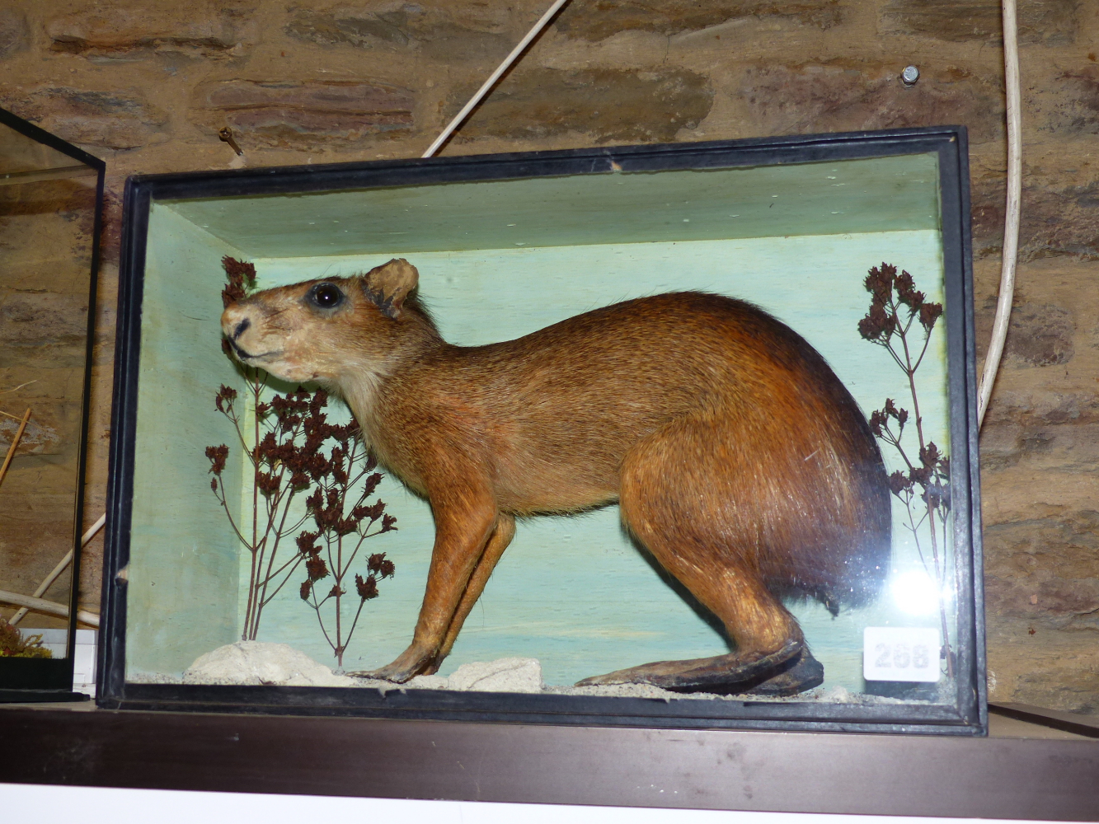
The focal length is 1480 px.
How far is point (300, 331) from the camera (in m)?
1.11
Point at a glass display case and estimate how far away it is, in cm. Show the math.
Location: (580, 562)
Edge pixels: (112, 456), (969, 430)
Apparent span = sqrt((969 - 112)**2 + (456 - 430)**2) = 857 px
Real span ~ 62.8 cm
Distance from the camera = focal length * real span / apparent span = 1480 * 62.8 / 857 = 108.5 cm
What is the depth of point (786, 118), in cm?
125.7
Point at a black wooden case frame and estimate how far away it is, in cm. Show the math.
Location: (571, 707)
Edge pixels: (116, 470), (974, 423)
Apparent span = sqrt((974 - 116)**2 + (470 - 423)**2) = 859 px
Real span ~ 56.7 cm
Distance from the camera = focal length * real span / apparent span = 1480 * 56.7 / 859 = 97.7 cm
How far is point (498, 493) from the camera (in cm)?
110.7
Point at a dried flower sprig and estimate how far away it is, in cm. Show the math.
Location: (891, 418)
Edge pixels: (885, 263), (951, 675)
Apparent span = sqrt((951 - 885)**2 + (675 - 263)**2) = 417 px
Real span ~ 29.2 cm
Distance from the camera = focal length * real span / apparent span = 1480 * 29.2 / 417 = 103.6 cm
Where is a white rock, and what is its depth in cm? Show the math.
Location: (260, 667)
Edge pixels: (188, 667), (353, 681)
Apparent span = sqrt((353 - 188)**2 + (681 - 667)**2) = 166 px
Real span ~ 11.7 cm
Distance from the camera = focal length * real span / apparent span = 1480 * 11.7 / 166 = 104.3 cm
